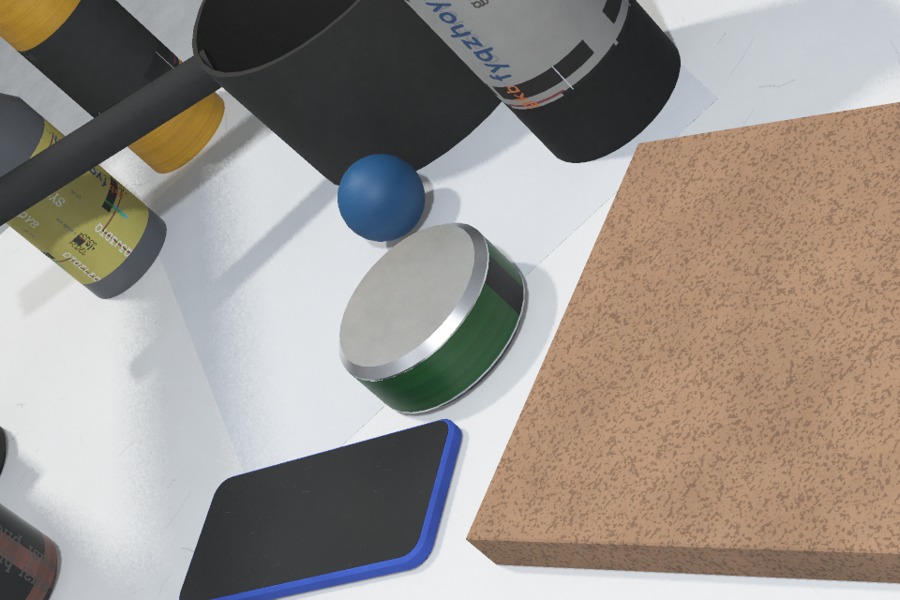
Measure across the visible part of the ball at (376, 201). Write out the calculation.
True size: about 4.2 cm
Edges: (350, 228), (412, 167)
Apparent size = sqrt((412 - 350)^2 + (228 - 167)^2) = 87 px
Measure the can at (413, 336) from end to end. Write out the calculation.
True size: about 8.3 cm
Edges: (366, 386), (497, 250)
Apparent size = sqrt((497 - 366)^2 + (386 - 250)^2) = 189 px
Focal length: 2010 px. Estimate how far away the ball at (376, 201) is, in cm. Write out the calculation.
Depth = focal length * true size / apparent size = 2010 * 4.2 / 87 = 97.0 cm
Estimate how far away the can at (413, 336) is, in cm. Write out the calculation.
Depth = focal length * true size / apparent size = 2010 * 8.3 / 189 = 88.3 cm
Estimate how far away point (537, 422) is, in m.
0.797
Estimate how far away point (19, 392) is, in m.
1.159
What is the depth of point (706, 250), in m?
0.793
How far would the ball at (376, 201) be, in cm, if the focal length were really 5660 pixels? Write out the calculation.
Depth = focal length * true size / apparent size = 5660 * 4.2 / 87 = 273.2 cm
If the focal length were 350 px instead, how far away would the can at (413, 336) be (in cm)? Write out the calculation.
Depth = focal length * true size / apparent size = 350 * 8.3 / 189 = 15.4 cm
